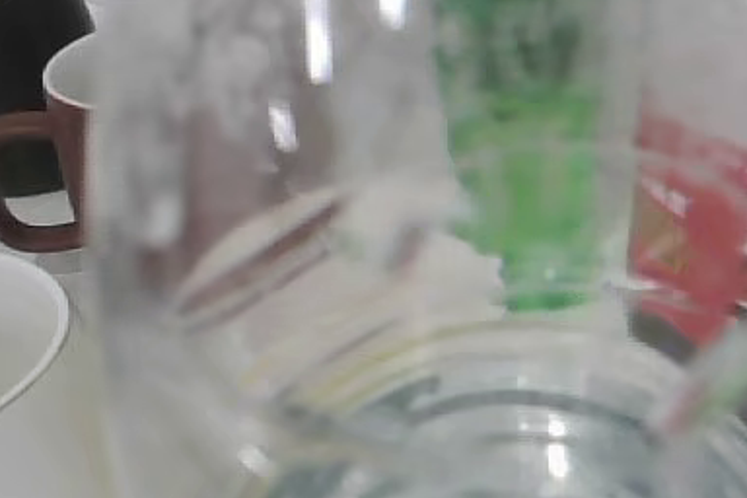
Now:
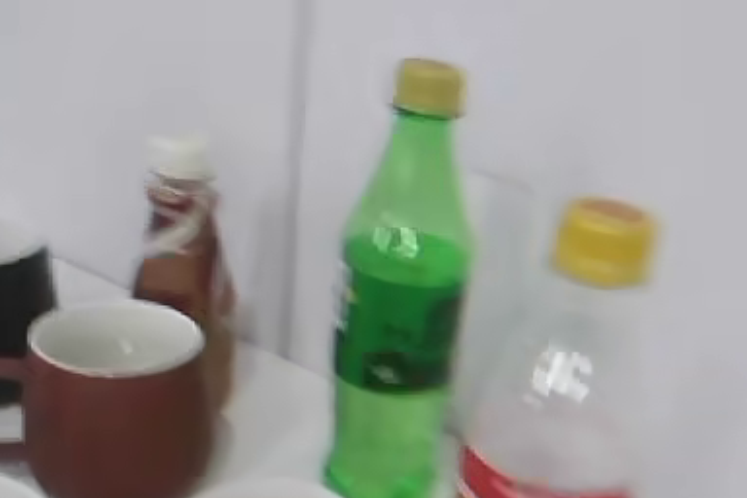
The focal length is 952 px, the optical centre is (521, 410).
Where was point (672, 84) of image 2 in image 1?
out of view
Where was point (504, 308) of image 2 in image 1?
out of view
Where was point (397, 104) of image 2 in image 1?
out of view
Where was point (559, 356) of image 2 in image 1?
out of view
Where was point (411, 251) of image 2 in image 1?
out of view
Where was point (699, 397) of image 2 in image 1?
out of view
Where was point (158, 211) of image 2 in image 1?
out of view
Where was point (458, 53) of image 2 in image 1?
out of view
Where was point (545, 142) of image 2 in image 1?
out of view
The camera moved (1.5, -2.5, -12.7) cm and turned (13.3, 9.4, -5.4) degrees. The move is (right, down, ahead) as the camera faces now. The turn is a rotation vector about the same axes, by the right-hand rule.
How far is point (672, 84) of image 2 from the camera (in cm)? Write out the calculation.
In image 1: out of view, so can't triangulate
Estimated depth ≈ 44.5 cm
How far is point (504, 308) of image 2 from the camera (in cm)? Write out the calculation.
In image 1: out of view, so can't triangulate
Estimated depth ≈ 53.9 cm
